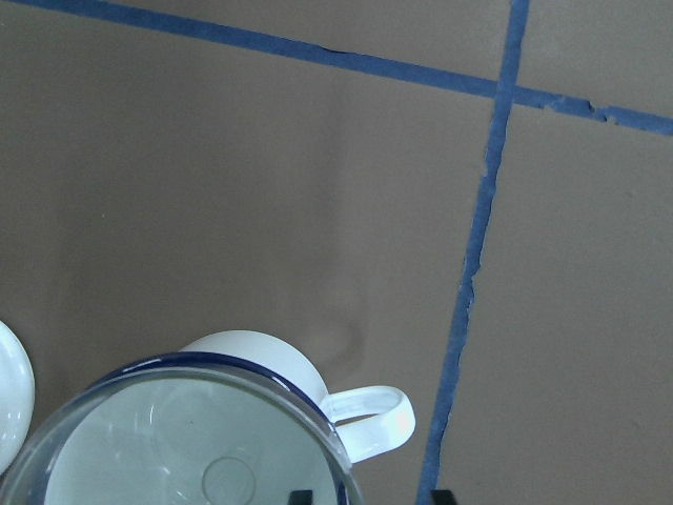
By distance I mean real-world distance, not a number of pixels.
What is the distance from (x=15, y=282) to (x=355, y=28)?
225mm

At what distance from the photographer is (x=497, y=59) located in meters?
0.262

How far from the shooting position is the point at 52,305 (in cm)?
25.8

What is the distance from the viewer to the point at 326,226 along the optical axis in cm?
26.0

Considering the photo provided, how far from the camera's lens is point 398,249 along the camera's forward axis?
26.1cm

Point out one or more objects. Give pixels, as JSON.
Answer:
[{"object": "cup", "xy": [247, 352]}, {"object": "handle", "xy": [373, 416]}, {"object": "funnel", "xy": [158, 442]}]

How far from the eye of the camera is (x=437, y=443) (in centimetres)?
26.3

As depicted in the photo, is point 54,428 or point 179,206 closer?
point 54,428

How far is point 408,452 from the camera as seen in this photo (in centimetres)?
26.2

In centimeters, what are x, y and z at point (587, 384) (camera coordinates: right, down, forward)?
(13.6, 7.0, 26.4)

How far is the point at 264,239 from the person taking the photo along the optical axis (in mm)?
259

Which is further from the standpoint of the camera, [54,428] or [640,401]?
[640,401]

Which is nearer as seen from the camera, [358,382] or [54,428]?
[54,428]

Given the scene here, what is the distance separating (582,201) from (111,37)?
0.872 feet

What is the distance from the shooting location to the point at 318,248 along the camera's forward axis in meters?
0.260

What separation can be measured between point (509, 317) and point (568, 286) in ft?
0.118

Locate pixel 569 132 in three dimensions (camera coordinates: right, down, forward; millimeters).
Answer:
(125, -66, 263)

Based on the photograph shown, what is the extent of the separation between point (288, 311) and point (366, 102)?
0.391ft
